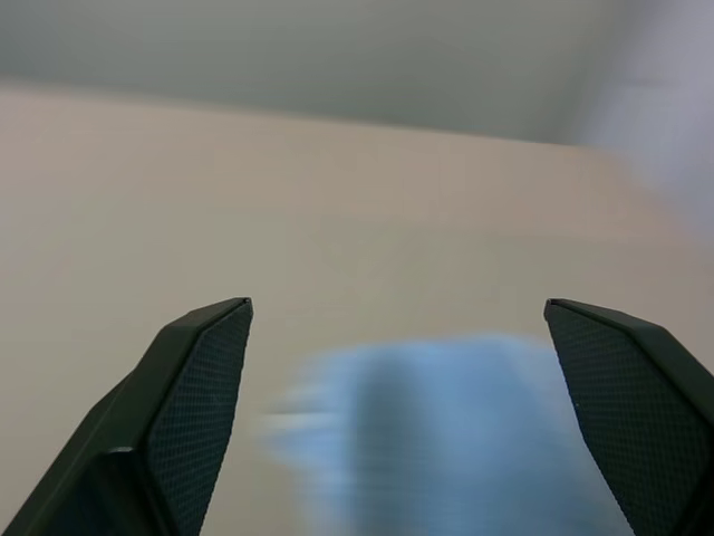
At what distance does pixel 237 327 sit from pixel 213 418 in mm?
20

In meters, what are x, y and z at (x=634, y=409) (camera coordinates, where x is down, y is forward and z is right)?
(0.023, 0.072, 0.047)

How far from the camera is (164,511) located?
6.1 cm

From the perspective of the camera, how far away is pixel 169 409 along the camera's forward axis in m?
0.062

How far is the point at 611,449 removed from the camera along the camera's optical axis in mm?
77

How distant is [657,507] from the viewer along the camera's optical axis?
0.216 feet

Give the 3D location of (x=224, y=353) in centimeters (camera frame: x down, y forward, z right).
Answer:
(1.7, 8.5, -2.4)

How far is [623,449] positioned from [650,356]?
18mm

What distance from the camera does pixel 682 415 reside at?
0.202ft

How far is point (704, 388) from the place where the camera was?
0.063m

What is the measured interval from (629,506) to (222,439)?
0.237ft

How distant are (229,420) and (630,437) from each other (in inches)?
2.87

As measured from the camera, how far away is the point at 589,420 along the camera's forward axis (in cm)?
8.5

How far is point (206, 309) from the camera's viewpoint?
0.092m

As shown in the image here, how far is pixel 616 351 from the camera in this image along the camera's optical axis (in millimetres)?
77

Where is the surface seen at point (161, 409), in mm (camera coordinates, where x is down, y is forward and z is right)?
(19, 60, -26)
